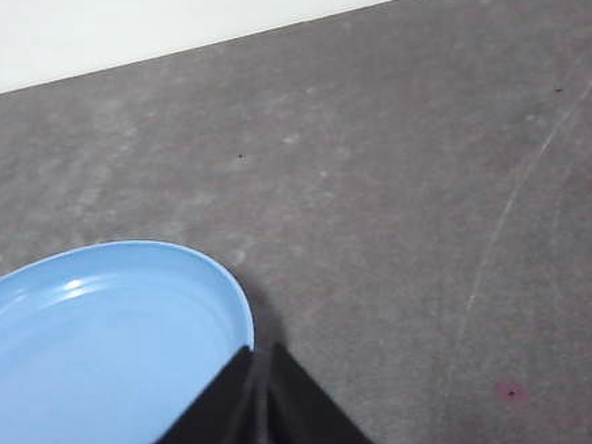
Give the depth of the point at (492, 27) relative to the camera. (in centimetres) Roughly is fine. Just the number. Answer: 55
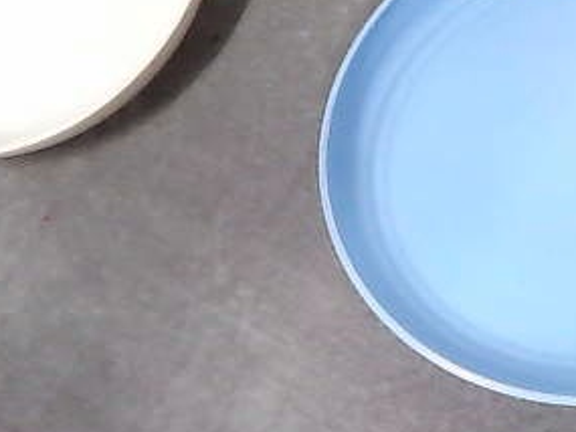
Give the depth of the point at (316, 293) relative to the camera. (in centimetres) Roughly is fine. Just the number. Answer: 36
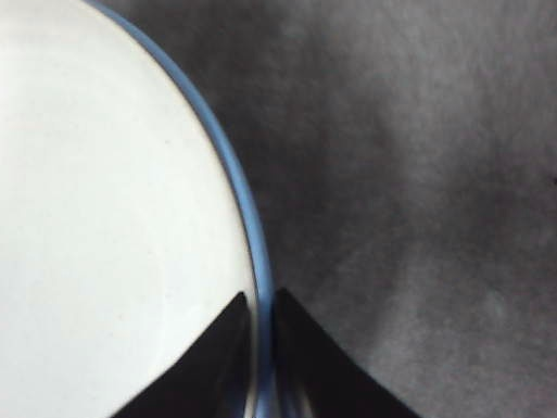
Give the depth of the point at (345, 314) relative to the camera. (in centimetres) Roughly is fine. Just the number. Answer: 17
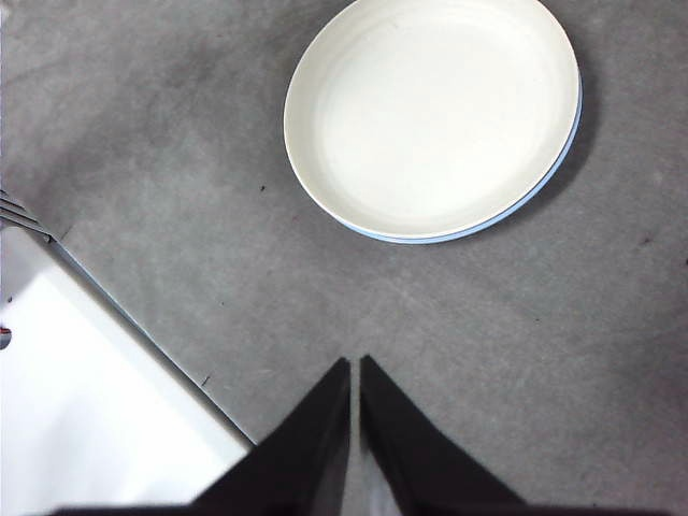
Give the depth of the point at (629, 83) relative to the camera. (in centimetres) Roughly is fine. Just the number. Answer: 32
